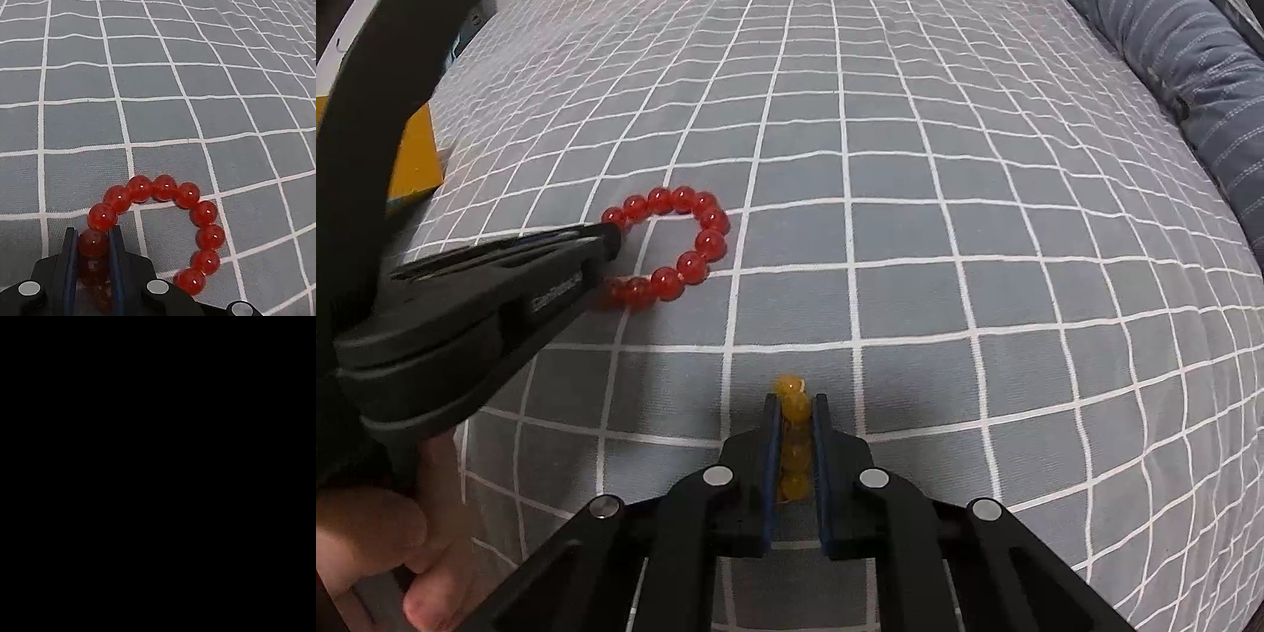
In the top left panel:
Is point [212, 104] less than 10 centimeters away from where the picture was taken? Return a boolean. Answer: False
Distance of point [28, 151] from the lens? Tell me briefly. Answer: About 13.8 centimeters.
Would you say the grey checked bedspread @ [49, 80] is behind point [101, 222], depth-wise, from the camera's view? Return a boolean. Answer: True
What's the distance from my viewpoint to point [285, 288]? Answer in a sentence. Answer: That's 13.4 centimeters.
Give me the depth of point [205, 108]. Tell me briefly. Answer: Looks like 19.1 centimeters.
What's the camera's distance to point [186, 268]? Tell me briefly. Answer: Looks like 12.8 centimeters.
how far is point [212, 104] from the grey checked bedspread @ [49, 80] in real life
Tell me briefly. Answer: About 11.5 centimeters apart.
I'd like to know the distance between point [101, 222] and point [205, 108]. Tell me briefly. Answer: Around 11.2 centimeters, point to point.
